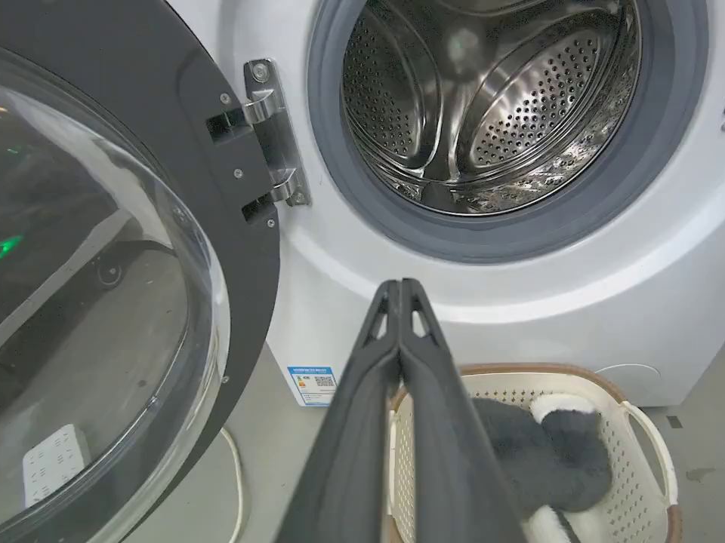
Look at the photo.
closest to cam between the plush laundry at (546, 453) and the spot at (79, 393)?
spot at (79, 393)
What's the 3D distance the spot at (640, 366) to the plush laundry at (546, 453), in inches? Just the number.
7.2
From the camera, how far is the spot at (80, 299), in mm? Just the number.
271
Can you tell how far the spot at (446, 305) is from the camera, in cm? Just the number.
46.3
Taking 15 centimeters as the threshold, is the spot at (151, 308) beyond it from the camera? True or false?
True
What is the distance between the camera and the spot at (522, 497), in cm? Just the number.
41.5
